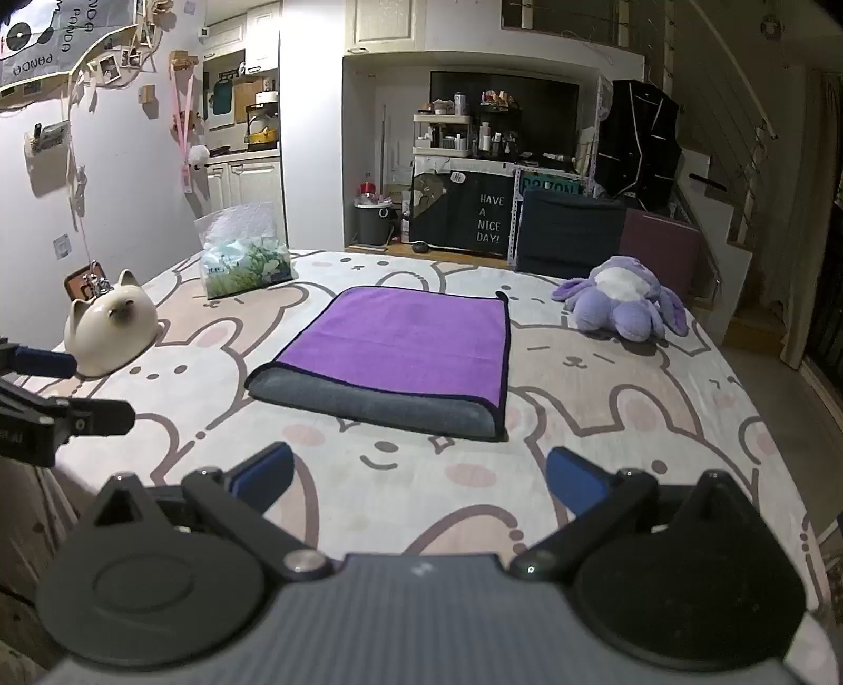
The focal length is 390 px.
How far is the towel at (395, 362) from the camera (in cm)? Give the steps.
Physical span ~ 30.9 cm
Opposite edges: (273, 358), (508, 367)
Span in the image = sqrt((508 - 273)**2 + (367 - 358)**2) = 235 px
Depth = focal length * physical span / span in the image = 390 * 30.9 / 235 = 51.3 cm
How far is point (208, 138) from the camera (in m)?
2.594
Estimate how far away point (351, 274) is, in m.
0.756
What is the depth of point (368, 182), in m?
2.406
